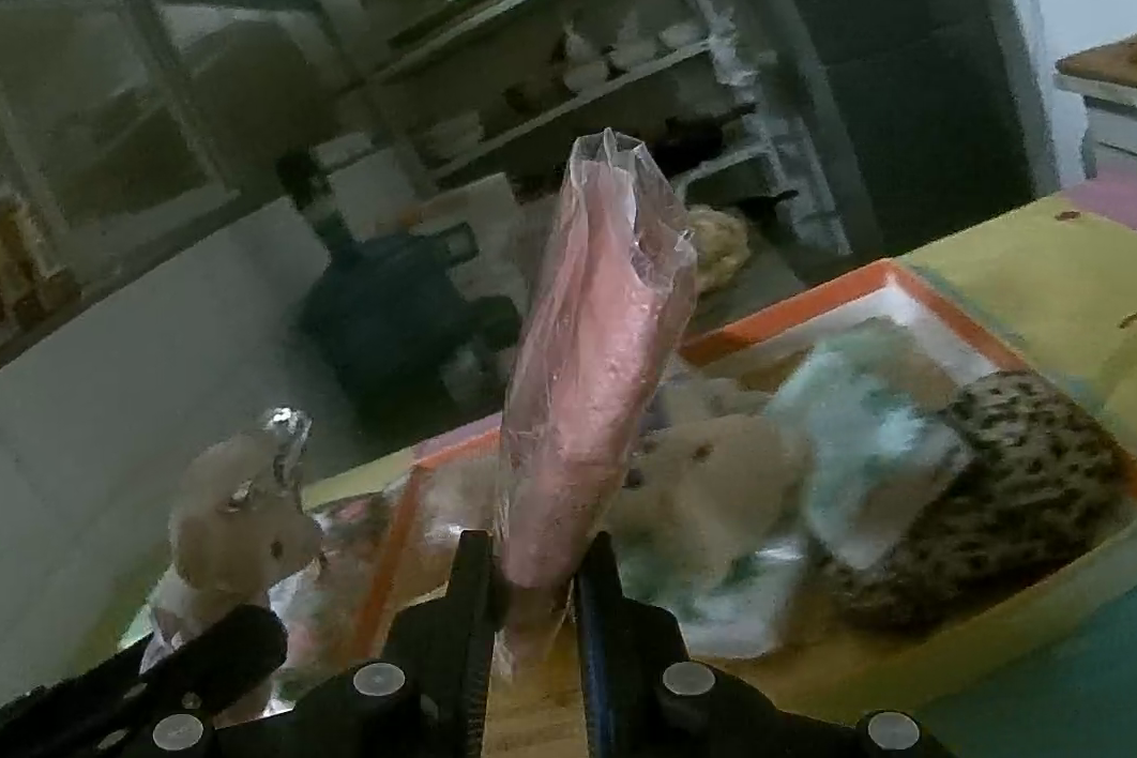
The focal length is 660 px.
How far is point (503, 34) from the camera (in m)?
1.93
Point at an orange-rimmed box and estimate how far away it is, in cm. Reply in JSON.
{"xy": [835, 664], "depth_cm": 17.9}
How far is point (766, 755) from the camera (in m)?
0.06
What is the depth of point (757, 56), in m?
1.78
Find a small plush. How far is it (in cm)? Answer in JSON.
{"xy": [705, 489], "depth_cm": 20.1}
